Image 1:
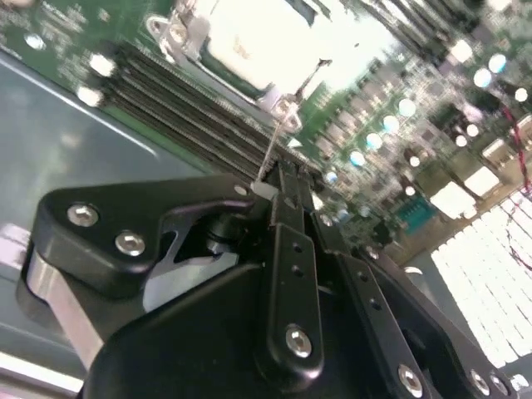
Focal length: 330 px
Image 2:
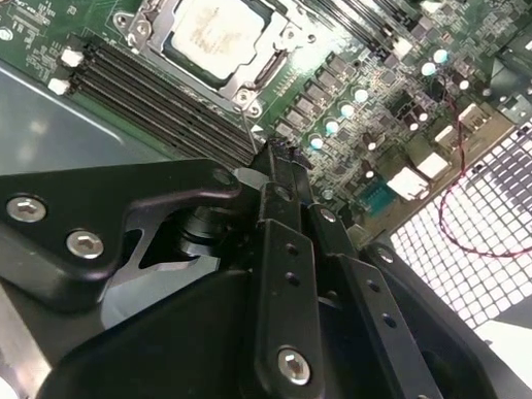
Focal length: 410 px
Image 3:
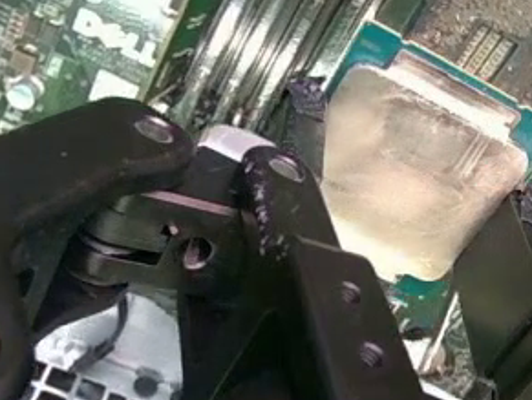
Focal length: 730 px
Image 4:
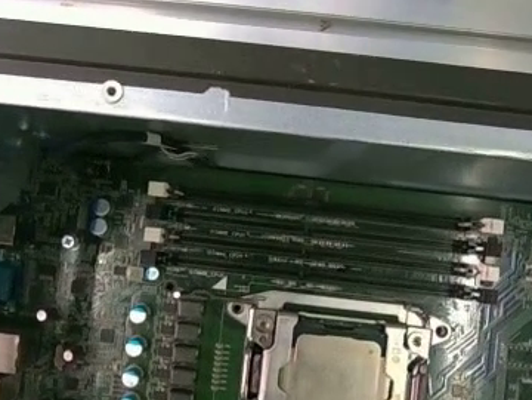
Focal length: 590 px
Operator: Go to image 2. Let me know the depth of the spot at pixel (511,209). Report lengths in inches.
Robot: 8.3
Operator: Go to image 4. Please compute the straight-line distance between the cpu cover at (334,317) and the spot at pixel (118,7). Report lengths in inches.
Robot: 7.5
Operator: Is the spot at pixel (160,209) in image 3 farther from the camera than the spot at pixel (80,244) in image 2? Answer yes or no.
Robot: Yes
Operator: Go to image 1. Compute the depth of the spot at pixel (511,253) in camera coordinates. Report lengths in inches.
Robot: 6.7
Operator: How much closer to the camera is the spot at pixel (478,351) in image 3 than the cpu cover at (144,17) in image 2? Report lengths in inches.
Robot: 3.5
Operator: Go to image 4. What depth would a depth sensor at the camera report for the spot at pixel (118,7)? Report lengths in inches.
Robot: 11.9
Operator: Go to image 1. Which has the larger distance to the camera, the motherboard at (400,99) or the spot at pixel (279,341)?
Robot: motherboard at (400,99)
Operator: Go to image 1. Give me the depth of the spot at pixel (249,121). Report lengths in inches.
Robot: 8.0
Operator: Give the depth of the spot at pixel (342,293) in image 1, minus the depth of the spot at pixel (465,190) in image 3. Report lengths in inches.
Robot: -2.2
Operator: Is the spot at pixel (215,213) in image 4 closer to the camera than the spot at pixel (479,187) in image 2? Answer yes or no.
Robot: No
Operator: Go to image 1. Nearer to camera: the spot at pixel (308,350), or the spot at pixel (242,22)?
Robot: spot at pixel (308,350)
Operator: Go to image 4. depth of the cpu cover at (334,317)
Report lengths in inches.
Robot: 10.5
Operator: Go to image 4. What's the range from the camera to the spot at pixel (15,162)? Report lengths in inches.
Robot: 8.3
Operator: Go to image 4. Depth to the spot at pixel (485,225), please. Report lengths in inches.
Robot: 10.3
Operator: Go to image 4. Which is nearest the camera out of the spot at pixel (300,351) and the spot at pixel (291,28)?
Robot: spot at pixel (300,351)
